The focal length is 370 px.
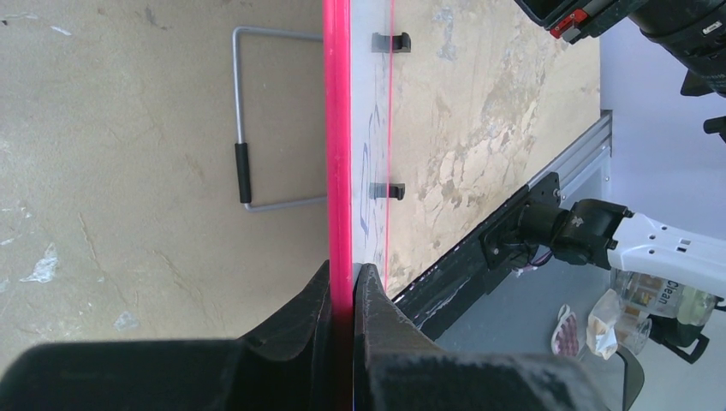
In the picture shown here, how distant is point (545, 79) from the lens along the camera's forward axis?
21.81 inches

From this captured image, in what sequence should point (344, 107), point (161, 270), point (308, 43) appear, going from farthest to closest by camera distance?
point (308, 43) → point (161, 270) → point (344, 107)

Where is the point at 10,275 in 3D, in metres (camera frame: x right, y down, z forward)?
(-0.240, 0.044, 0.244)

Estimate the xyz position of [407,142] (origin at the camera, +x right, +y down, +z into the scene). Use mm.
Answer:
(44, -76, 421)

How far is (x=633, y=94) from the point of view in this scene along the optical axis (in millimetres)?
642

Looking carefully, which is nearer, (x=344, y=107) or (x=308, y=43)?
(x=344, y=107)

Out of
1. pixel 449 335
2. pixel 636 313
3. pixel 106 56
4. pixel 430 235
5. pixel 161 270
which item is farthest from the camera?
pixel 636 313

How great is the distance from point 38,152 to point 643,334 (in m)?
1.199

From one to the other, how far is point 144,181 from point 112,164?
0.023m

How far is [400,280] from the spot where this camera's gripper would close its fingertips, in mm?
332

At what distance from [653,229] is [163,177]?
526 mm

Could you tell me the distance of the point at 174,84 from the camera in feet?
0.892

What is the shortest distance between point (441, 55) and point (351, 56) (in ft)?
1.232

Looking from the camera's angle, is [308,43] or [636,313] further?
[636,313]

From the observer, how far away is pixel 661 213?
2.340 feet

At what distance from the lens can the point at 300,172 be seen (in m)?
0.350

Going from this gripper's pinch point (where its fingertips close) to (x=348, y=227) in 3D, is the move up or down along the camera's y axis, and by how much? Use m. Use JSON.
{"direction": "up", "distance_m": 0.020}

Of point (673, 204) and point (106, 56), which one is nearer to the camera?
point (106, 56)

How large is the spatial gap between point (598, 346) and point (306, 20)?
36.94 inches

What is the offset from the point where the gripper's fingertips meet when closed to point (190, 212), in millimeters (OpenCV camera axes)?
(-139, -21, 153)

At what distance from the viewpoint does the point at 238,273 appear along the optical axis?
0.338m

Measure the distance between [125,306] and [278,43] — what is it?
0.811 feet

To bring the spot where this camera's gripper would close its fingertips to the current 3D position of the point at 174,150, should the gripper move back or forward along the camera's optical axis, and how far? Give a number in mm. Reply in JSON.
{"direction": "forward", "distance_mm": 134}

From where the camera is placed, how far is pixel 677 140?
2.056 ft

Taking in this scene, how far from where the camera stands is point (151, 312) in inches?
11.88

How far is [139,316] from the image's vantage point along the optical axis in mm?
297

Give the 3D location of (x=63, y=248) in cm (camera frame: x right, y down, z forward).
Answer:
(-21.6, 2.8, 25.7)
